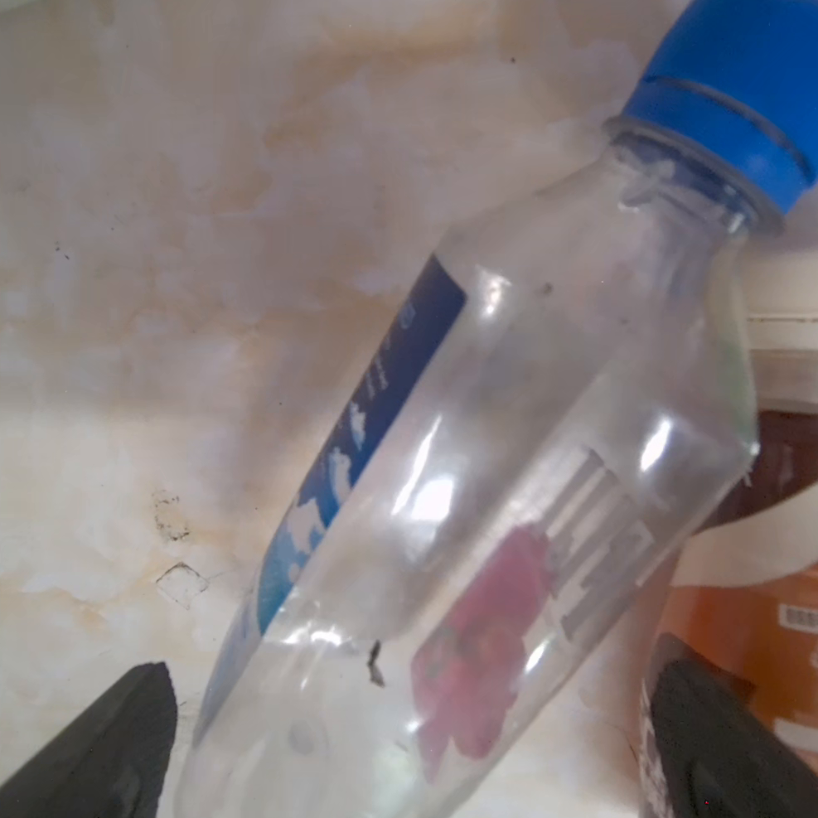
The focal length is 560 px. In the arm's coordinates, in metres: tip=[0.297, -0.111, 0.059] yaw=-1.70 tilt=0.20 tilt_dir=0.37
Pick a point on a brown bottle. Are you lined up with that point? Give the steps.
Brown bottle: pixel (805, 601)
Going straight down, the gripper lands at: (402, 703)
Error right in the image ≈ 0.069 m
Error up in the image ≈ 0.014 m
Image right, in the arm's axes = (cos(yaw), sin(yaw)) = (cos(-1.70), sin(-1.70)) = (-0.129, -0.992)
Image up, in the arm's axes = (-sin(yaw), cos(yaw)) = (0.992, -0.129)
Move = error right × image right + error up × image up = 0.069 × (-0.129, -0.992) + 0.014 × (0.992, -0.129) = (0.005, -0.070) m
Target = tip + move = (0.297, -0.111) + (0.005, -0.070) = (0.302, -0.181) m
Length of the move = √(0.005² + (-0.070)²) = 0.070 m
Lined up (within 0.02 m)? 0.070 ≥ 0.02, so no
